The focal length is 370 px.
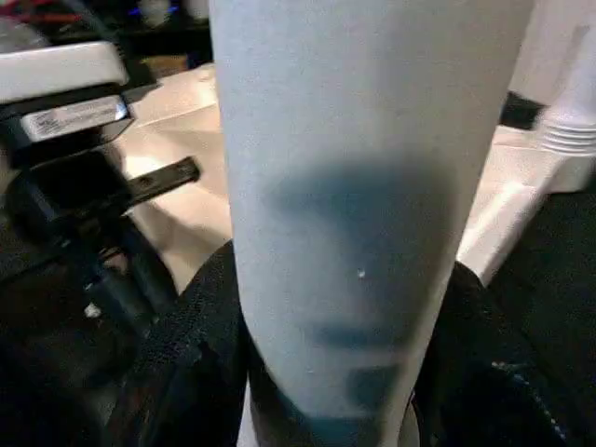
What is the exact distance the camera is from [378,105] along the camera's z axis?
4.4 centimetres

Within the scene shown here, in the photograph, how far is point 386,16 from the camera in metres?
0.040

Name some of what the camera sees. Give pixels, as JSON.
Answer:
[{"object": "tube", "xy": [354, 185]}]
